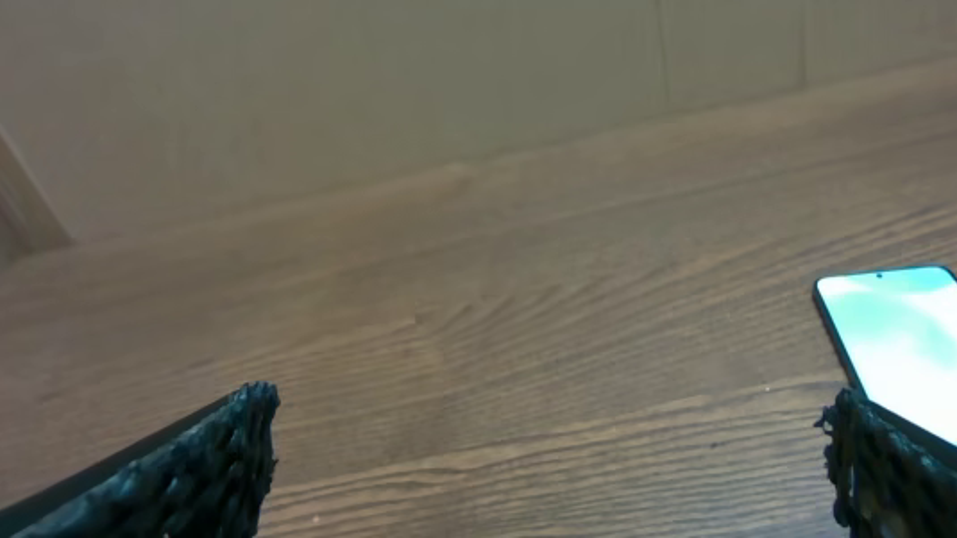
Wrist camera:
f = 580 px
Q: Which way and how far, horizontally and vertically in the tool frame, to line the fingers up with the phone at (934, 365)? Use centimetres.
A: right by 18.1 and down by 11.4
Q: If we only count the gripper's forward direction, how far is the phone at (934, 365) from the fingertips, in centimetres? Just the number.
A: 14.8
